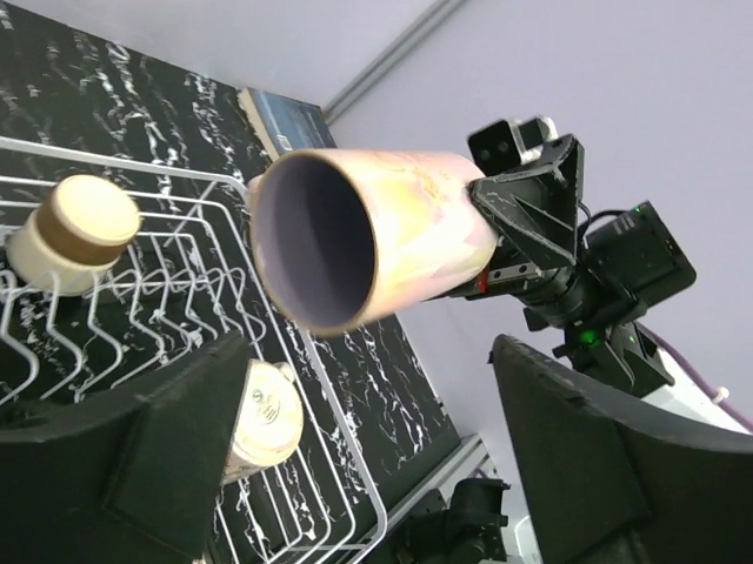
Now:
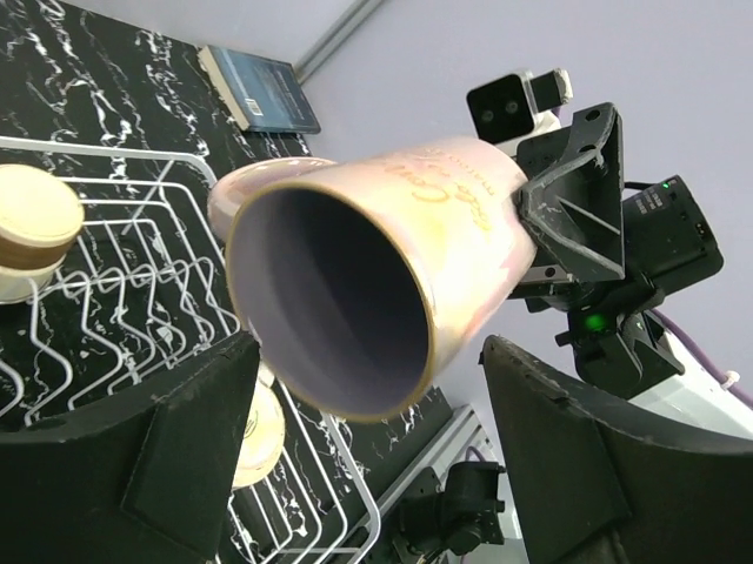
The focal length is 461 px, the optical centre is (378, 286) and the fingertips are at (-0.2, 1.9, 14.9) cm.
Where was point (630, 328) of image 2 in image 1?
[618, 338]
